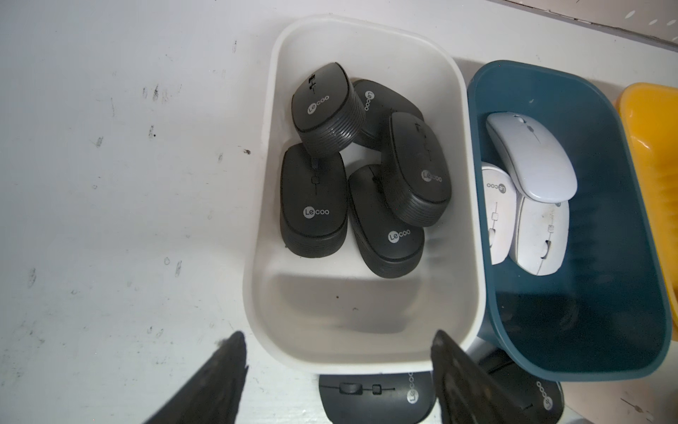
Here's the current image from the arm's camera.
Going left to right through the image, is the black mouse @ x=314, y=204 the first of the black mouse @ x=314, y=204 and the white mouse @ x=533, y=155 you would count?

Yes

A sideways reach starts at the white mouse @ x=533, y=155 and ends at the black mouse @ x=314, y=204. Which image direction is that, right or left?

Left

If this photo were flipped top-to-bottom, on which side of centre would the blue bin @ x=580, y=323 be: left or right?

Right

